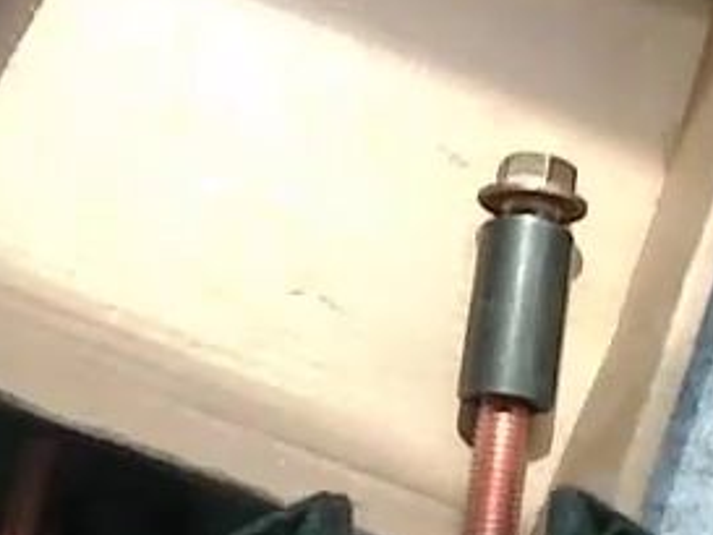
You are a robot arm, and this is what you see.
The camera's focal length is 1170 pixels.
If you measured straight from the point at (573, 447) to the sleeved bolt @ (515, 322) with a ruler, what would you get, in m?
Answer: 0.025 m
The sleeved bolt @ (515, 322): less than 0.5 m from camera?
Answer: Yes
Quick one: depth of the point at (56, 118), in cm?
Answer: 23.5 cm
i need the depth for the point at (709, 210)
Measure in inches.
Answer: 7.0 in
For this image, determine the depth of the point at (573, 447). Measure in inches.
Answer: 8.2 in
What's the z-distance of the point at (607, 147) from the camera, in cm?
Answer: 23.7 cm
